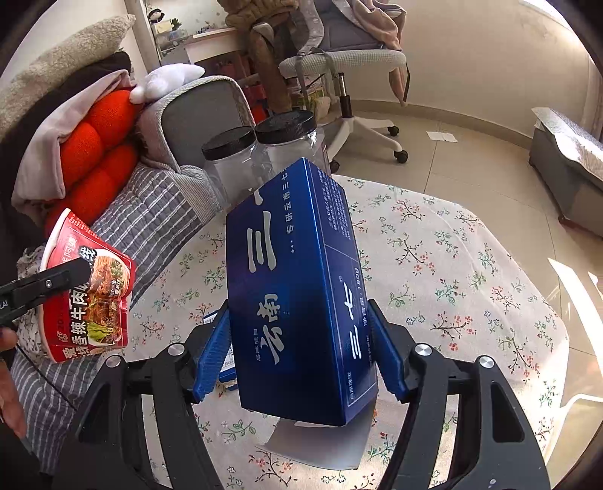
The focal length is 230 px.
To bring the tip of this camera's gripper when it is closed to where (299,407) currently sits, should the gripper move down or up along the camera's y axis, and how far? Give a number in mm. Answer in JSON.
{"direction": "down", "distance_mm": 22}

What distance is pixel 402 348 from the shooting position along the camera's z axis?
7.2cm

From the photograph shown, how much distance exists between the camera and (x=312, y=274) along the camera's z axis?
80 millimetres

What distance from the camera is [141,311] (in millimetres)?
325

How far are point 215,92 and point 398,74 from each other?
2.967ft

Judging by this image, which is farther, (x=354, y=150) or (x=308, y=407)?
(x=354, y=150)

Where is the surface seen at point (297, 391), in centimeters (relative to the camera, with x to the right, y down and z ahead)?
(-0.1, 5.1, 7.1)

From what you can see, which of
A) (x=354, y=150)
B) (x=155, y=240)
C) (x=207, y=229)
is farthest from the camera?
(x=354, y=150)

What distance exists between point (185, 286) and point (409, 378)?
1.198 feet

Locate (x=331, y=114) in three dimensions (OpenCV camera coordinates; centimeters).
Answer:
(21.7, -97.1, 150.6)

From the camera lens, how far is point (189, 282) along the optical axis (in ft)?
1.15

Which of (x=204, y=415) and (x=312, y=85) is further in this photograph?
(x=312, y=85)

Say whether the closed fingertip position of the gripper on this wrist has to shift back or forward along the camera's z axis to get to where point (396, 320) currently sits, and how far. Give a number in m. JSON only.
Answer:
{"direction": "forward", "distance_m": 0.115}

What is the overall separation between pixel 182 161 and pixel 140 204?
11.7 cm

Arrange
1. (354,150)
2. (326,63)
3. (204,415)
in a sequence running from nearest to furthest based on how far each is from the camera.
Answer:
(204,415), (326,63), (354,150)

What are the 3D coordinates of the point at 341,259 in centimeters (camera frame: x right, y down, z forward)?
(1.6, 0.5, 9.0)

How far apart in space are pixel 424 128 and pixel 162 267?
4.806 feet

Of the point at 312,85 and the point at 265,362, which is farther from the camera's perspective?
the point at 312,85

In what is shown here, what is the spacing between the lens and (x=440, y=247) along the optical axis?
0.960ft

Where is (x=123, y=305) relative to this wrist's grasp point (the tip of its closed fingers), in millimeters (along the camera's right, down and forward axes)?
(-143, 11, 12)

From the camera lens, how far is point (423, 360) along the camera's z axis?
6.5 cm

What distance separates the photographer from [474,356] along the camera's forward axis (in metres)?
0.18

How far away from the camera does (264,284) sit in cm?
9.2

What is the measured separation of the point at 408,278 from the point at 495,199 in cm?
77.2

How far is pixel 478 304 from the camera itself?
22.7cm

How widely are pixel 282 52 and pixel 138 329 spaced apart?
1162mm

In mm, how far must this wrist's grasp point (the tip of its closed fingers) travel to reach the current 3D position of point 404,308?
176
